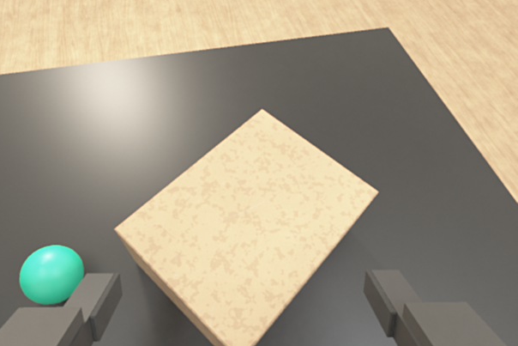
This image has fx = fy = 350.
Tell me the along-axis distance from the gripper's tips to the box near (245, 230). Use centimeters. ~4 centimeters
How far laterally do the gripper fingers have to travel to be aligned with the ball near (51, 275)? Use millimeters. Left: 107 millimeters
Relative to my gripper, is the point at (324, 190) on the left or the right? Right
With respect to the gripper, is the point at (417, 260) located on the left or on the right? Right
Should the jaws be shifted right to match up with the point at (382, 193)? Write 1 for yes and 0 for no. 1
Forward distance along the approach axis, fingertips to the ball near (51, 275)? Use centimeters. ~4 centimeters
